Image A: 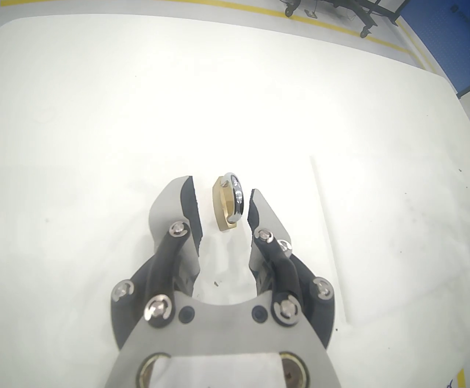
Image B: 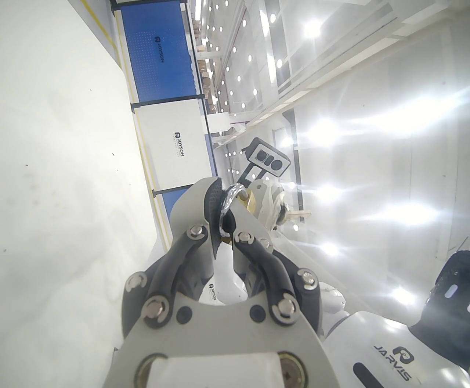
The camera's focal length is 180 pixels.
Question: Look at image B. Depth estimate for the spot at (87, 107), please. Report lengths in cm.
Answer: about 32.1 centimetres

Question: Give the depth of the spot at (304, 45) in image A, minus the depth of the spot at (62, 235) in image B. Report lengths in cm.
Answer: 7.2 centimetres

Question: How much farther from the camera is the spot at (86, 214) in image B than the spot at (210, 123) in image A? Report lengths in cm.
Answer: 6.6 centimetres

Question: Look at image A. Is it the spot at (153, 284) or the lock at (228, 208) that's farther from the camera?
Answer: the lock at (228, 208)

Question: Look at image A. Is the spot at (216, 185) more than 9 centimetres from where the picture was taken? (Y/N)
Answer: Y

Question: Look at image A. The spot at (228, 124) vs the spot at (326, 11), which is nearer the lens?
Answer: the spot at (228, 124)

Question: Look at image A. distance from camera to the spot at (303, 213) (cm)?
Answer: about 20.2 centimetres

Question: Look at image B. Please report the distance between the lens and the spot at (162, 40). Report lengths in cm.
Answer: about 250.5 centimetres

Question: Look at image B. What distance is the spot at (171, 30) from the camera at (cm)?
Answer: about 248.8 centimetres

